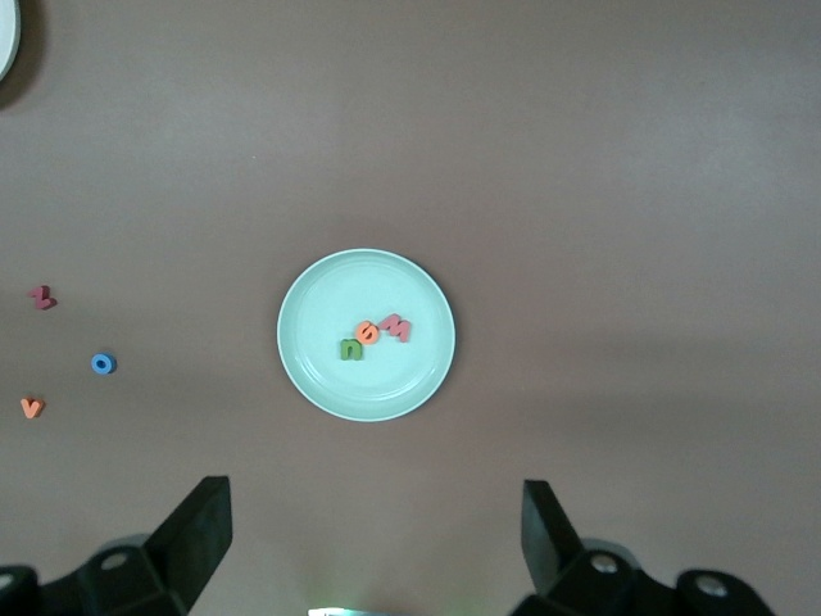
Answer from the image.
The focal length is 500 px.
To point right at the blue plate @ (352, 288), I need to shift 5.5 cm to the left and 3.8 cm up.
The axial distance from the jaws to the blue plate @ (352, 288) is 40.5 cm.
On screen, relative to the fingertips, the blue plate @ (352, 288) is higher.
